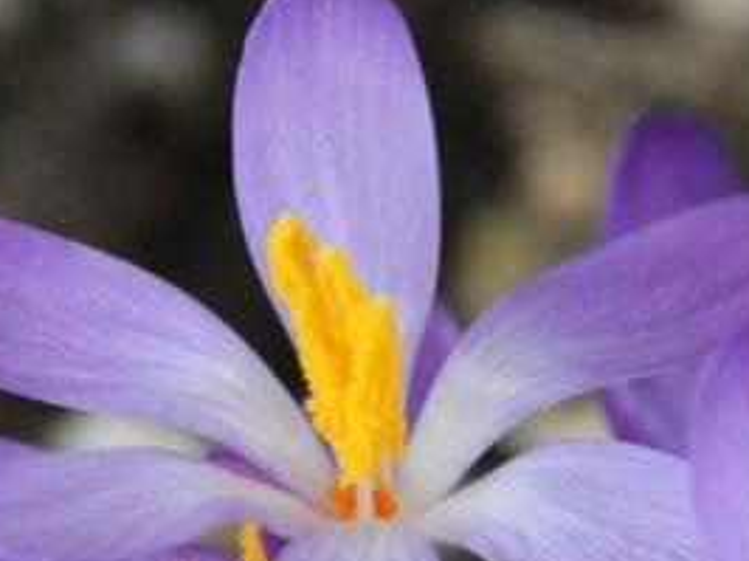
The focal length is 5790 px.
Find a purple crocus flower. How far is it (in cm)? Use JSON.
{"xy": [361, 387], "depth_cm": 32.7}
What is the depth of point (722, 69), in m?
0.465
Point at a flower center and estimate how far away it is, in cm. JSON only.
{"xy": [344, 365], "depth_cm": 32.9}
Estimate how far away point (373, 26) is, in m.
0.334
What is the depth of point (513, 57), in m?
0.464
